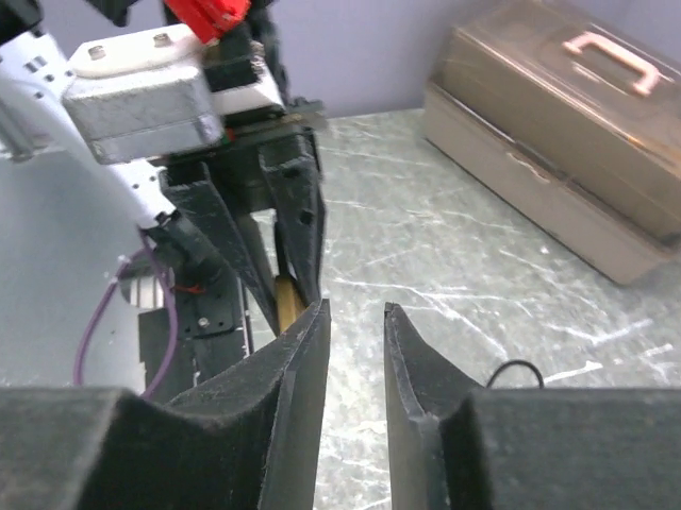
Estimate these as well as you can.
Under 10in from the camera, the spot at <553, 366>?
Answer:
nope
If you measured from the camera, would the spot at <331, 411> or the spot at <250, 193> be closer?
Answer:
the spot at <250, 193>
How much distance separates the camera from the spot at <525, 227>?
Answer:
27.1in
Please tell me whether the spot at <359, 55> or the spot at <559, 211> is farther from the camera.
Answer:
the spot at <359, 55>
